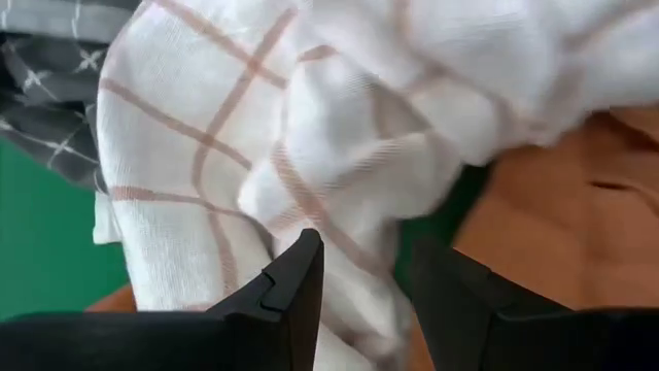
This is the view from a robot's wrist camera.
How far to go forward till I'm level with the checked towel at <237, 155> (cm)?

8.9 centimetres

Operator check: the checked towel at <237, 155> left or right of TCP?

Left

